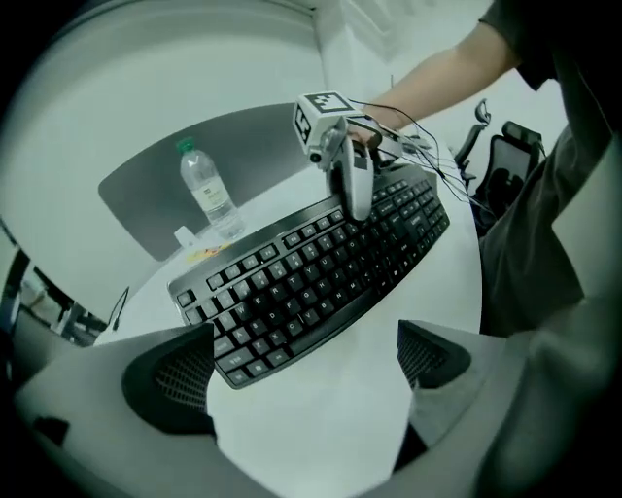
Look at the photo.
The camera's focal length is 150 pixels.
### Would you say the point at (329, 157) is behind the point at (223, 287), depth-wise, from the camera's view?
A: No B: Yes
B: Yes

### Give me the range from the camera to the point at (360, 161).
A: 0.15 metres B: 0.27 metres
A: 0.15 metres

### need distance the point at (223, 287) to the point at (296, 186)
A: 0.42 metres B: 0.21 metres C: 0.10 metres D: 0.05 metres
A: 0.42 metres

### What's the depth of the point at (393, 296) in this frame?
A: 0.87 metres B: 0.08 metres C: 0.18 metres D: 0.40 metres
C: 0.18 metres

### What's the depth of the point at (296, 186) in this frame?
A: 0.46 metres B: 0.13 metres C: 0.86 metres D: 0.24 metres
A: 0.46 metres

